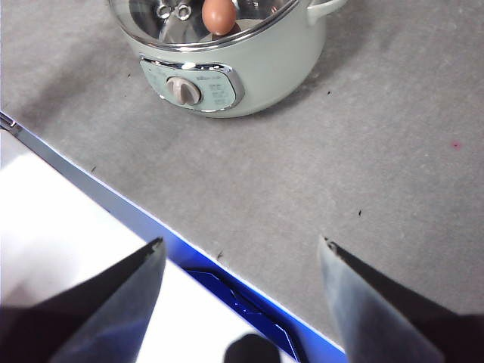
Measuring sideways from the lid, which edge of the frame, left or right, could a ruler reach only in the longest distance? right
Which side of the lid do I nudge, left or right, so it ends up farther from the middle of the image? right
